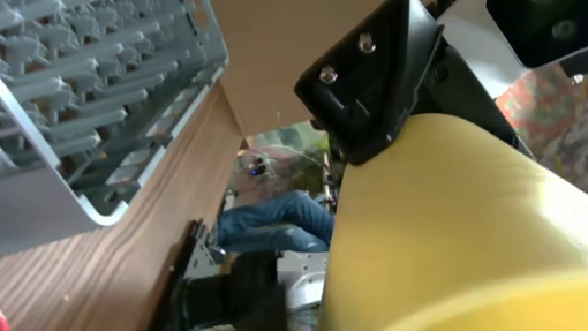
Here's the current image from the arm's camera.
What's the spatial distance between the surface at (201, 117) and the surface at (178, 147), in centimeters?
Estimated: 13.2 centimeters.
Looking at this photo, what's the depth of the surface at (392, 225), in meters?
It's about 0.076 meters away.
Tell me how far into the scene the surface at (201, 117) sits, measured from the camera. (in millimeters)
762 millimeters.
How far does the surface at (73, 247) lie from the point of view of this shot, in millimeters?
Looks like 403 millimeters.
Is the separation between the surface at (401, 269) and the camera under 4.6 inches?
Yes
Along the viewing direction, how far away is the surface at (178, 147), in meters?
Maybe 0.647 meters.
